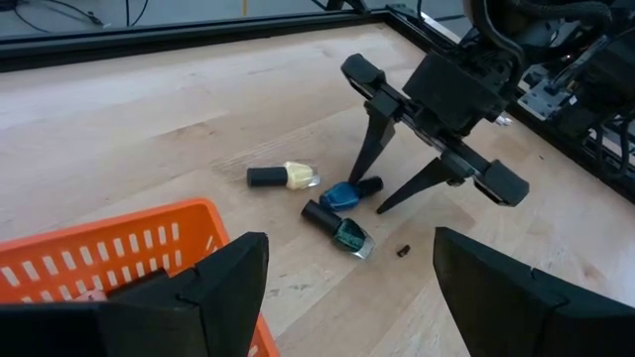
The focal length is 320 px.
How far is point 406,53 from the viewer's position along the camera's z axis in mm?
548

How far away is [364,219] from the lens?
283mm

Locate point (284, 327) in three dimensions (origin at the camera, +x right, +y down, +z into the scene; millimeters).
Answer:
(-23, 93, 205)

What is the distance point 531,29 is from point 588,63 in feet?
1.105

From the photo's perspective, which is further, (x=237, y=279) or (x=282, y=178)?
(x=282, y=178)

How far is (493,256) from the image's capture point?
8.1cm

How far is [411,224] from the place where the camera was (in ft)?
0.971

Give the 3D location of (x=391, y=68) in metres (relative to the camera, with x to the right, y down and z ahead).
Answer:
(0.109, -0.173, 0.490)

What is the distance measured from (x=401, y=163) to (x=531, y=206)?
0.553 ft

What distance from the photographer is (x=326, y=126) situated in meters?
0.350

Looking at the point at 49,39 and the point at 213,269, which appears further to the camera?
the point at 49,39

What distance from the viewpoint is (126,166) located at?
0.243m

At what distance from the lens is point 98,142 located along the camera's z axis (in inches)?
9.81

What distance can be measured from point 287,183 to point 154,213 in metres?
0.121

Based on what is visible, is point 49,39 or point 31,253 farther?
point 49,39

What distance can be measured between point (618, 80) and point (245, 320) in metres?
0.557

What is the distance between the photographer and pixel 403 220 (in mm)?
297

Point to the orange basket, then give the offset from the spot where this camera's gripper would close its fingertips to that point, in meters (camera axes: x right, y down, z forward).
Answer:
(119, 247), offset (-0.115, 0.015, 0.056)
